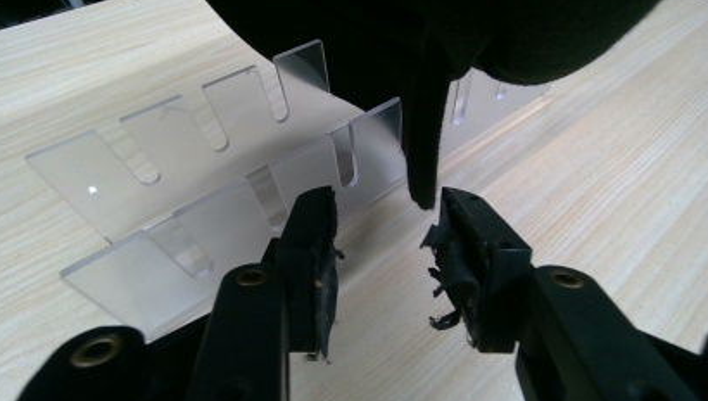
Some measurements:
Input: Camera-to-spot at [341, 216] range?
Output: From the lens, the spot at [341, 216] is about 0.201 metres away.
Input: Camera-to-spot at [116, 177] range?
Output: From the lens, the spot at [116, 177] is about 0.172 metres away.
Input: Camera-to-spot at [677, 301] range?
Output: From the lens, the spot at [677, 301] is about 0.178 metres away.
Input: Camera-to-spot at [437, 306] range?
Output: From the lens, the spot at [437, 306] is about 0.179 metres away.
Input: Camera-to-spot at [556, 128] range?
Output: From the lens, the spot at [556, 128] is about 0.254 metres away.
